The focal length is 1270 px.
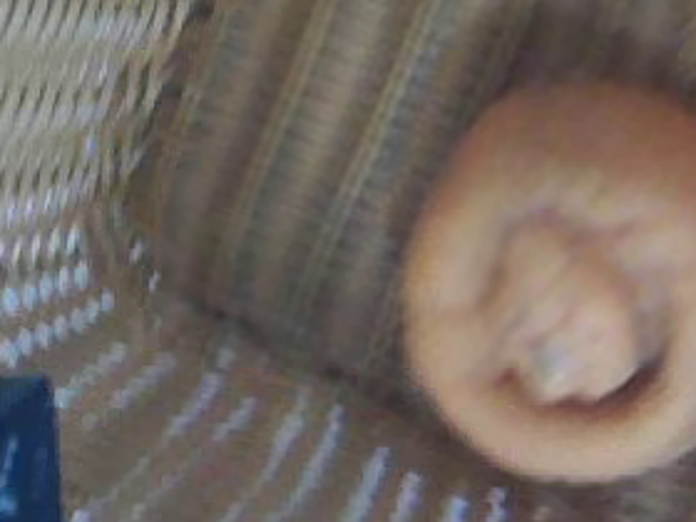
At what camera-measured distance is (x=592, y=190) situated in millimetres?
252

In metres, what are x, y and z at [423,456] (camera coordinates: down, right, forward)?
(0.048, 0.019, 0.318)

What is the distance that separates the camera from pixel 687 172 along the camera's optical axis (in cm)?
25.4

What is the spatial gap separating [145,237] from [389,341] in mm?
68

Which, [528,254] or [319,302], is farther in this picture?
[319,302]

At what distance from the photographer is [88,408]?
307mm

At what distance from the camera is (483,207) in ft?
0.867

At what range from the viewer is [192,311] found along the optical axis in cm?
33.3

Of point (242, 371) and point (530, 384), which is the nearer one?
point (530, 384)

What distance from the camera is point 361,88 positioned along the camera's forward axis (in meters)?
0.308

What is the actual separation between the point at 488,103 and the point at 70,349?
11.5cm

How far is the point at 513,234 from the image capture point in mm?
259

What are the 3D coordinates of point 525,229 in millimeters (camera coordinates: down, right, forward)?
(-6, 36, 257)

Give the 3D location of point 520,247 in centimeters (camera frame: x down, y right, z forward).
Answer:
(-0.2, 3.5, 25.7)

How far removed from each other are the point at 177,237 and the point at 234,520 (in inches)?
3.04

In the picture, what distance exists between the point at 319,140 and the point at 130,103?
0.153ft

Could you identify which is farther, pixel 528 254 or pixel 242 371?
pixel 242 371

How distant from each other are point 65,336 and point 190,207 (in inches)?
1.66

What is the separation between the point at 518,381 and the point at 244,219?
0.093m

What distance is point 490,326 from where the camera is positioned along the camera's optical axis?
10.35 inches

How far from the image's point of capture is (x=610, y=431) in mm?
259
